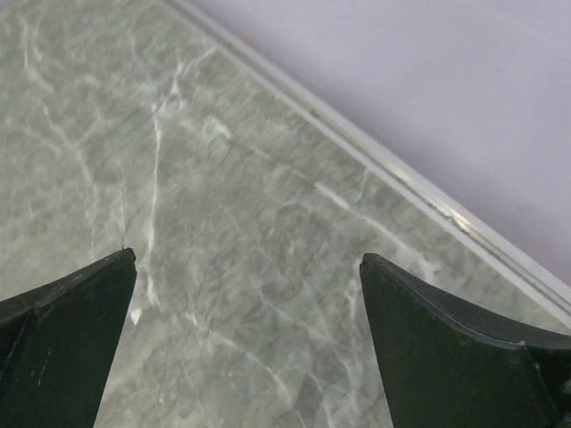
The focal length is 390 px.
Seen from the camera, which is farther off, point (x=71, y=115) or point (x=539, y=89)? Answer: point (x=71, y=115)
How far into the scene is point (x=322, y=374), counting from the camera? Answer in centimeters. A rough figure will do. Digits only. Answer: 23
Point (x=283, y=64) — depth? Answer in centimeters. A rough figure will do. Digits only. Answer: 38
